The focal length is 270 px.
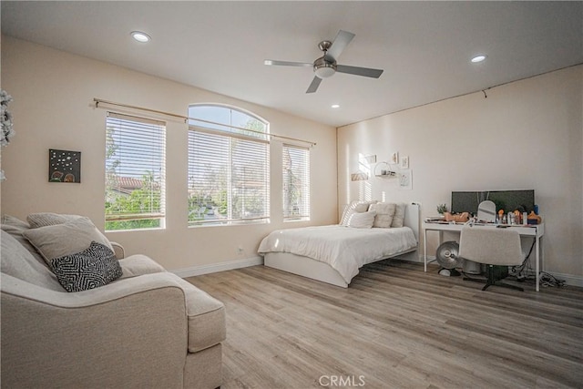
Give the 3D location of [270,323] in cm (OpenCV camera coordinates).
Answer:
(-19, 114, 237)

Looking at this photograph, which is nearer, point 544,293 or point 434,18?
point 434,18

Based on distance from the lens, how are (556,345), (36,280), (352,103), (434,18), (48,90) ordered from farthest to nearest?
(352,103)
(48,90)
(434,18)
(556,345)
(36,280)

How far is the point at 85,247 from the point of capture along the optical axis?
189 cm

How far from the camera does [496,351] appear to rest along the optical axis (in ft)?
6.23

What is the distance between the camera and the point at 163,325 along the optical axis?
1.25 meters

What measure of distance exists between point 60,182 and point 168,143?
127cm

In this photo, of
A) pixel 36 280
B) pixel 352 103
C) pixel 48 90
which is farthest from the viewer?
pixel 352 103

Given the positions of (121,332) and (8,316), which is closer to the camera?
(8,316)

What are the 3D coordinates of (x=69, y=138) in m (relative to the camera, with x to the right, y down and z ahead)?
(-2.47, -0.63, 2.98)

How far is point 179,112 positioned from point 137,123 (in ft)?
1.91

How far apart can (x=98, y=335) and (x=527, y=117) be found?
5.07 meters

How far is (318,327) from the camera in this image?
2287mm

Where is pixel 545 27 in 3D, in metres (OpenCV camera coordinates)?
(2.44, -1.60, 2.57)

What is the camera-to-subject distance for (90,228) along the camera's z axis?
217 cm

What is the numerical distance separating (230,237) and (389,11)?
3.53 metres

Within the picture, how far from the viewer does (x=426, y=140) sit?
468 centimetres

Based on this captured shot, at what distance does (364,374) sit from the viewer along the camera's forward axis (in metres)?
1.66

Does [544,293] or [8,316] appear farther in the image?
[544,293]

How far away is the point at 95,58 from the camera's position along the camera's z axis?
3.15 meters

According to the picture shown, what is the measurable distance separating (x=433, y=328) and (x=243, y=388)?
1628 mm

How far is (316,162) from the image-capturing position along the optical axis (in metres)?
5.69

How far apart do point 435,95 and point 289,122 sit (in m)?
2.52
